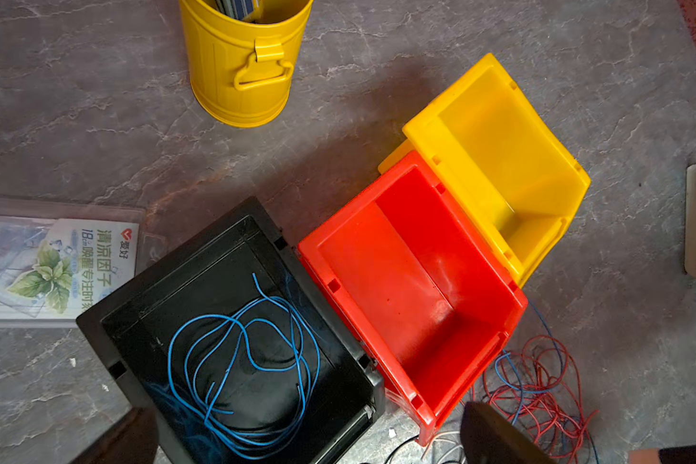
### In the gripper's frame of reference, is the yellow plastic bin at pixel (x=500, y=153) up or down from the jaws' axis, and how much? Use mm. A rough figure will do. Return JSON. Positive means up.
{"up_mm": 13}

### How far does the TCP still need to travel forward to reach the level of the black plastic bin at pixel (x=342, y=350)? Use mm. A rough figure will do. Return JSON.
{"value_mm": 97}

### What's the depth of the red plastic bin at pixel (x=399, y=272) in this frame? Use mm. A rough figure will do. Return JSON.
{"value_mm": 307}

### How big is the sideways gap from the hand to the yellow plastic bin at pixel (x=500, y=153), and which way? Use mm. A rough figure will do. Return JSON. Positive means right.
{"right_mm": 192}

